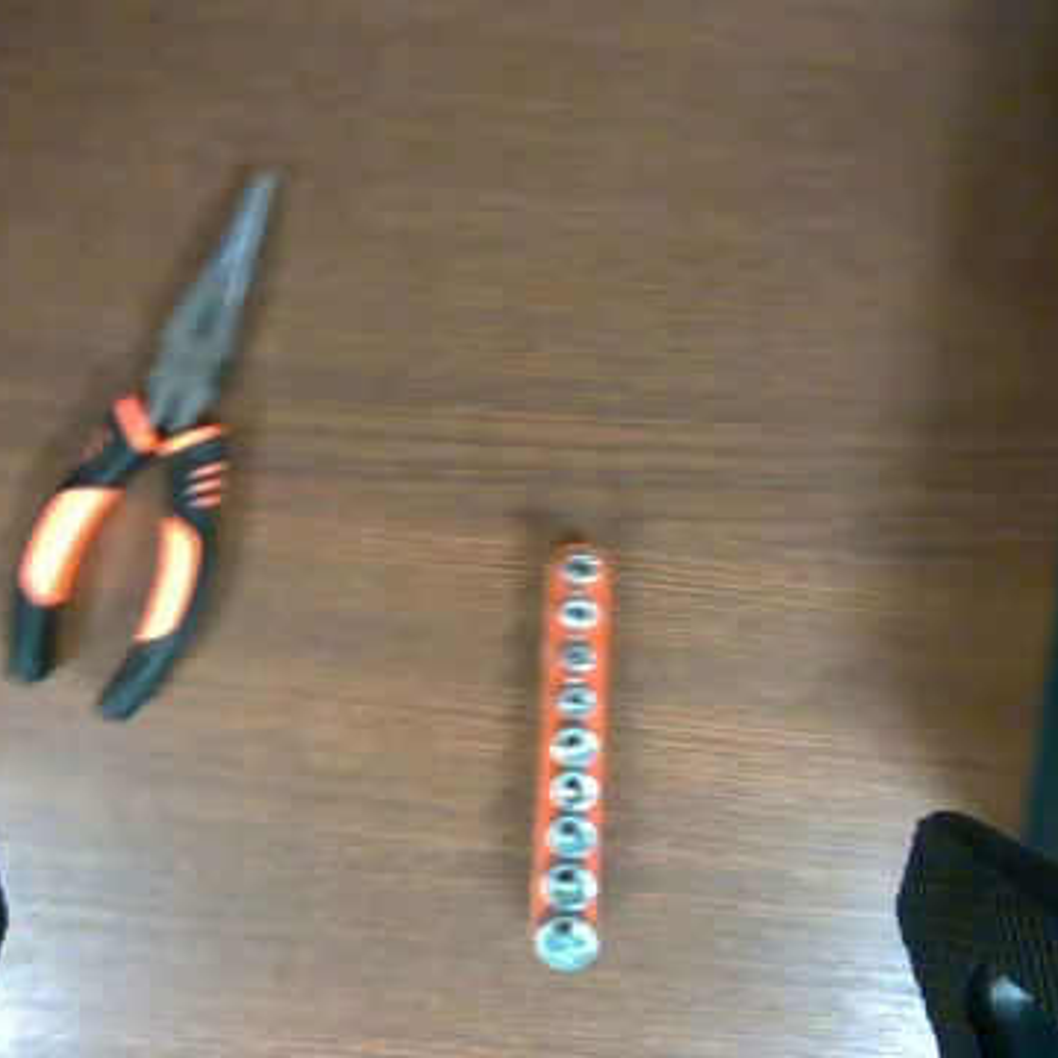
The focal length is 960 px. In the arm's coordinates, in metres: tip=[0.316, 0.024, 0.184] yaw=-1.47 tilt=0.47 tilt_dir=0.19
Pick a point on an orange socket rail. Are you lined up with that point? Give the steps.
Orange socket rail: pixel (577, 630)
Going straight down, the gripper lands at: (485, 649)
Gap right in the picture ≈ 0.027 m
Gap up in the picture ≈ 0.006 m
Picture right, in the arm's axes = (cos(yaw), sin(yaw)) = (cos(-1.47), sin(-1.47)) = (0.101, -0.995)
Picture up, in the arm's axes = (-sin(yaw), cos(yaw)) = (0.995, 0.101)
Move = gap right × picture right + gap up × picture up = 0.027 × (0.101, -0.995) + 0.006 × (0.995, 0.101) = (0.009, -0.026) m
Target = tip + move = (0.316, 0.024) + (0.009, -0.026) = (0.325, -0.002) m
Distance to move = √(0.009² + (-0.026)²) = 0.028 m
Lined up (within 0.02 m)? 0.028 ≥ 0.02, so no
